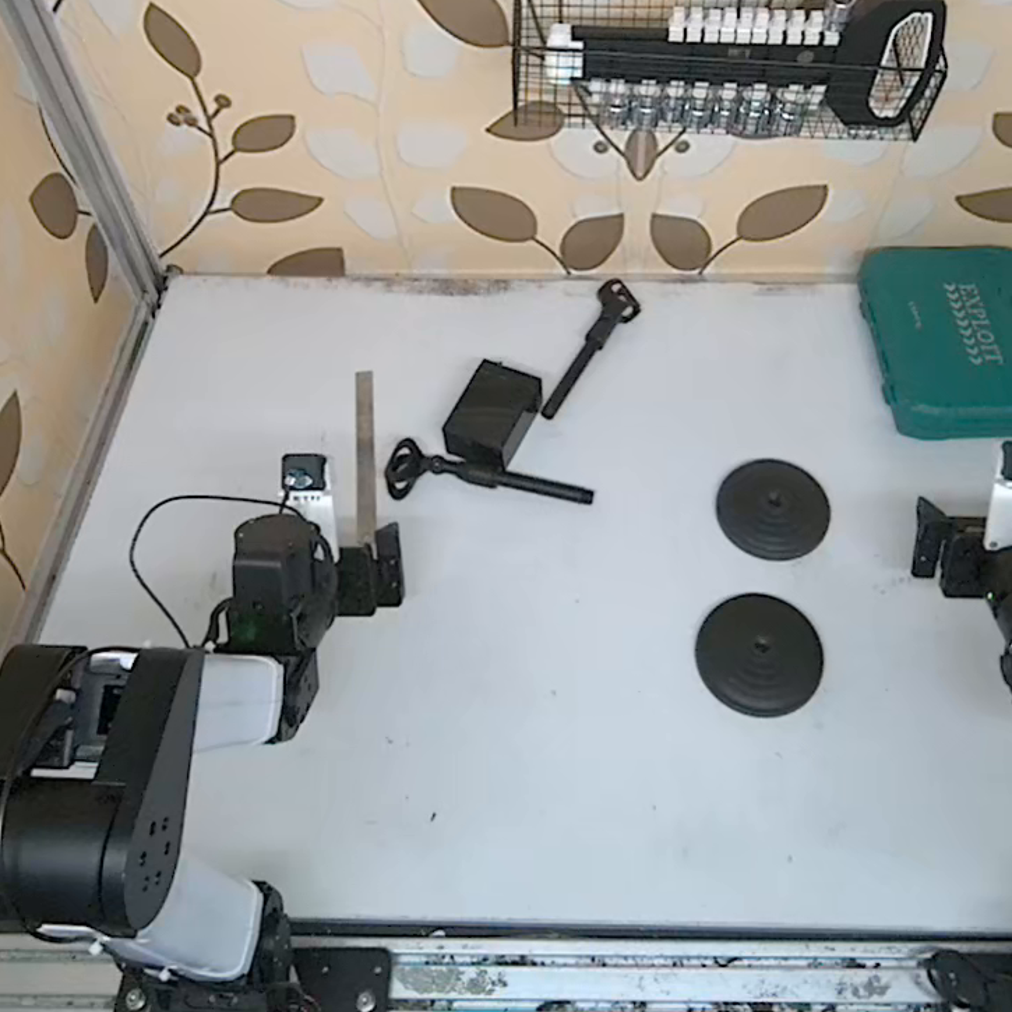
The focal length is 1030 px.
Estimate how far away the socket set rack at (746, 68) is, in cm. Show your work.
Opposite edges: (744, 3), (749, 132)
Actual size ~ 11.2 cm
Size in the image = sqrt((749 - 744)**2 + (132 - 3)**2) = 129 px
Distance = focal length * actual size / size in the image = 1030 * 11.2 / 129 = 89.4 cm
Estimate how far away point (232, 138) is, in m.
1.114
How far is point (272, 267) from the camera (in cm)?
125.6
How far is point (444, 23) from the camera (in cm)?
101.0
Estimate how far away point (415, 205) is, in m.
1.180
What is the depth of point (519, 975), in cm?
77.6
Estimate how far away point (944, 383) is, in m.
1.088
